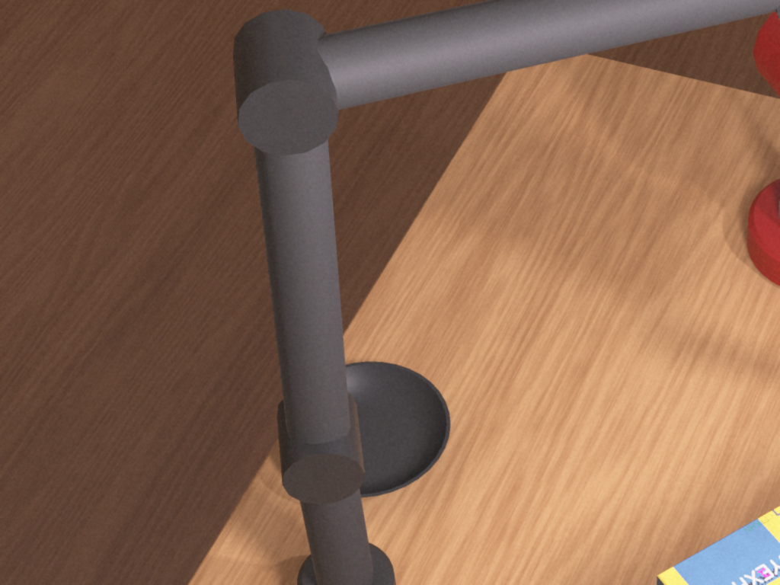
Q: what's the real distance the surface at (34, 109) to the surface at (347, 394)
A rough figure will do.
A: 1.9 meters.
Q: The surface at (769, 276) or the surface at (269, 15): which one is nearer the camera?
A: The surface at (269, 15).
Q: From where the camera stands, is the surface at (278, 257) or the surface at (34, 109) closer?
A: The surface at (278, 257).
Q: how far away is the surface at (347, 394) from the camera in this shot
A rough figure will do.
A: 1.2 meters.
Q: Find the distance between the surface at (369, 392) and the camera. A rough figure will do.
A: 1.5 meters.
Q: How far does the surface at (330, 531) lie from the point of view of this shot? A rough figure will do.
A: 1.3 meters.
